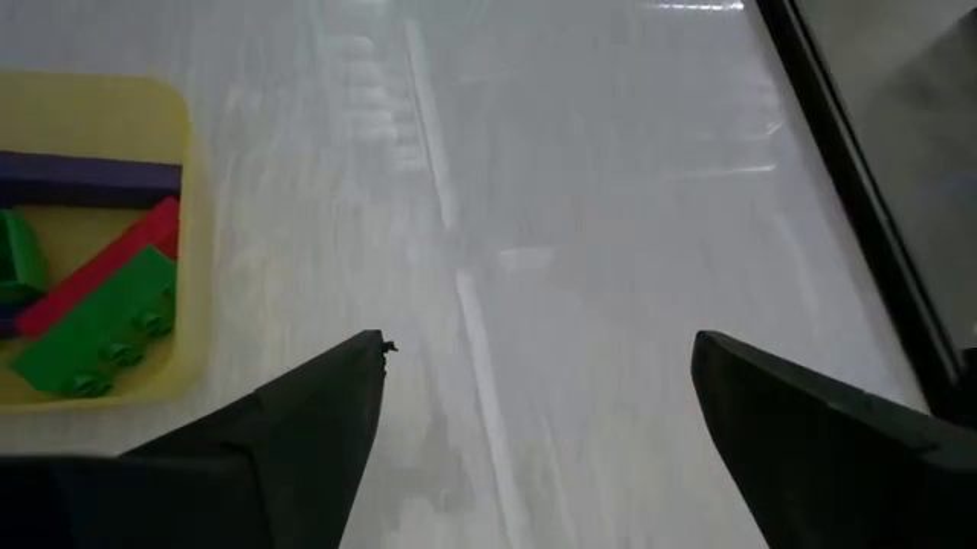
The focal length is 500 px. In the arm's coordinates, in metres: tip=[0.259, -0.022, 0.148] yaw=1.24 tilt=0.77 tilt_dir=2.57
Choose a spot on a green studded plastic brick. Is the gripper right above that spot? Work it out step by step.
Green studded plastic brick: pixel (69, 365)
Where the gripper would land: (436, 429)
Offset right in the image ≈ -0.148 m
Offset up in the image ≈ 0.017 m
Image right, in the arm's axes = (cos(yaw), sin(yaw)) = (cos(1.24), sin(1.24)) = (0.325, 0.946)
Image up, in the arm's axes = (-sin(yaw), cos(yaw)) = (-0.946, 0.325)
Move = offset right × image right + offset up × image up = -0.148 × (0.325, 0.946) + 0.017 × (-0.946, 0.325) = (-0.064, -0.134) m
Goal = tip + move = (0.259, -0.022) + (-0.064, -0.134) = (0.195, -0.156) m
Length of the move = √((-0.064)² + (-0.134)²) = 0.148 m
Lined up (within 0.02 m)? 0.148 ≥ 0.02, so no
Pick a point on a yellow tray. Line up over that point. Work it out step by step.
Yellow tray: pixel (72, 115)
Where the gripper would land: (436, 429)
Offset right in the image ≈ -0.164 m
Offset up in the image ≈ 0.115 m
Image right, in the arm's axes = (cos(yaw), sin(yaw)) = (cos(1.24), sin(1.24)) = (0.325, 0.946)
Image up, in the arm's axes = (-sin(yaw), cos(yaw)) = (-0.946, 0.325)
Move = offset right × image right + offset up × image up = -0.164 × (0.325, 0.946) + 0.115 × (-0.946, 0.325) = (-0.162, -0.118) m
Goal = tip + move = (0.259, -0.022) + (-0.162, -0.118) = (0.097, -0.140) m
Length of the move = √((-0.162)² + (-0.118)²) = 0.200 m
Lined up already (within 0.02 m)? 0.200 ≥ 0.02, so no
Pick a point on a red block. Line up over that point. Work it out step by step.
Red block: pixel (154, 231)
Where the gripper would land: (436, 429)
Offset right in the image ≈ -0.135 m
Offset up in the image ≈ 0.079 m
Image right, in the arm's axes = (cos(yaw), sin(yaw)) = (cos(1.24), sin(1.24)) = (0.325, 0.946)
Image up, in the arm's axes = (-sin(yaw), cos(yaw)) = (-0.946, 0.325)
Move = offset right × image right + offset up × image up = -0.135 × (0.325, 0.946) + 0.079 × (-0.946, 0.325) = (-0.119, -0.102) m
Goal = tip + move = (0.259, -0.022) + (-0.119, -0.102) = (0.140, -0.124) m
Length of the move = √((-0.119)² + (-0.102)²) = 0.157 m
Lined up already (within 0.02 m)? 0.157 ≥ 0.02, so no
